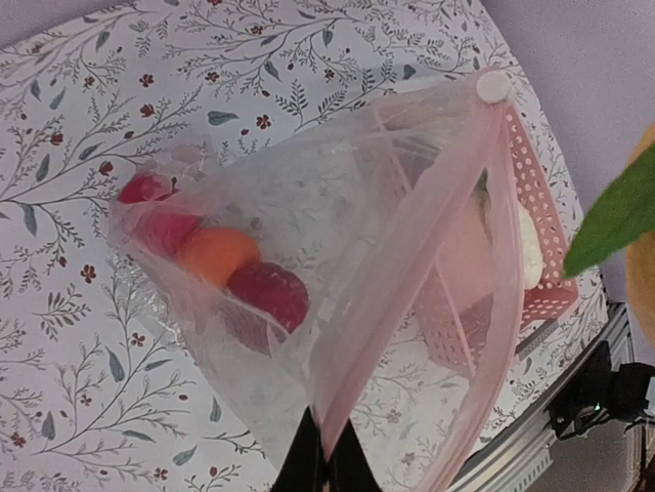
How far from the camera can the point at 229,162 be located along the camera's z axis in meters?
0.337

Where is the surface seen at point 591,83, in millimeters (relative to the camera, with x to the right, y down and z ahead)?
(462, -273, 439)

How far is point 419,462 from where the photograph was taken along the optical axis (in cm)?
32.9

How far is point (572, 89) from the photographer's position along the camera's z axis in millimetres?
477

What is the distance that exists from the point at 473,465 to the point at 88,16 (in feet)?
2.506

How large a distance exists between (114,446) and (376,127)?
0.443 meters

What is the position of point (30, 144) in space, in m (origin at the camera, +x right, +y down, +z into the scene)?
(-0.316, -0.104, 0.272)

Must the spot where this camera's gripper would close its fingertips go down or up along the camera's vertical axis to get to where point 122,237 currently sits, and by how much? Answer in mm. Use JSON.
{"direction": "up", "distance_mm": 56}

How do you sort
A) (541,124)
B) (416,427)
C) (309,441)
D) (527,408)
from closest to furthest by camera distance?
(309,441) → (416,427) → (527,408) → (541,124)

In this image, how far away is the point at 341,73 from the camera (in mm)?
392

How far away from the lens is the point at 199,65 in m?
0.341

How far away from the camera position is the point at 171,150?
320 mm

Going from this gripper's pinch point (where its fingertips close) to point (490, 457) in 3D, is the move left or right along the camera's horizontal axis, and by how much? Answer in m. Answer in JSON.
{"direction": "right", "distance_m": 0.227}

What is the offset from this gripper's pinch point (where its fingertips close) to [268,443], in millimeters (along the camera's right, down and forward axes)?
(-55, 147, 209)

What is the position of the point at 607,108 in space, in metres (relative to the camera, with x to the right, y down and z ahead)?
(0.485, -0.228, 0.431)

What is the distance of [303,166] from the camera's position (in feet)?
1.228

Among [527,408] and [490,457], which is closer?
[490,457]

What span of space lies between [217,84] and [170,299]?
231 millimetres

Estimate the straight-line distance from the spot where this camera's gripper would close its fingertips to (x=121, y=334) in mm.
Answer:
270

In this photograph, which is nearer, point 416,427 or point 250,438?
point 250,438

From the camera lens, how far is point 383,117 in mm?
391

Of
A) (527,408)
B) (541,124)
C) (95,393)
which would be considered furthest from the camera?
(541,124)

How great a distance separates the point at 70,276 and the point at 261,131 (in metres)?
0.245

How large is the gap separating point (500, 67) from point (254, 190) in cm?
46.8

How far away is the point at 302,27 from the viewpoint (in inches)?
15.27

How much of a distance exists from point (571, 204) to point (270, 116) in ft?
1.674

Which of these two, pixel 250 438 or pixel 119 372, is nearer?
pixel 119 372
